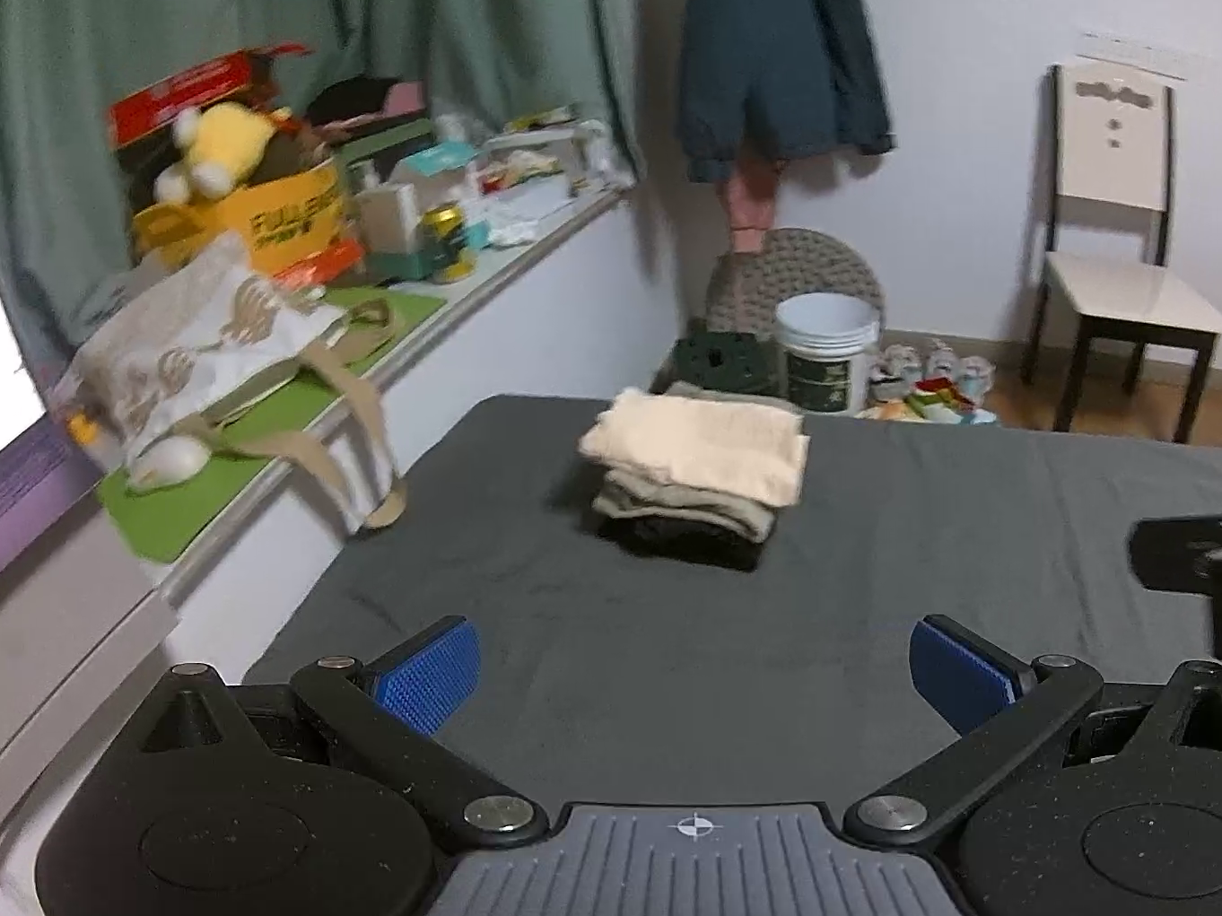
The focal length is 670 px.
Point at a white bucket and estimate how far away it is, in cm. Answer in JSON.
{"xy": [828, 333], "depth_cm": 152.3}
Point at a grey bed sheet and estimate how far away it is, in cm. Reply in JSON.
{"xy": [633, 682], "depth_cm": 53.7}
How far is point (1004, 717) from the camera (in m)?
0.078
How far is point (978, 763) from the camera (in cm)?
6.8
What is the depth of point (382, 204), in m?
0.880
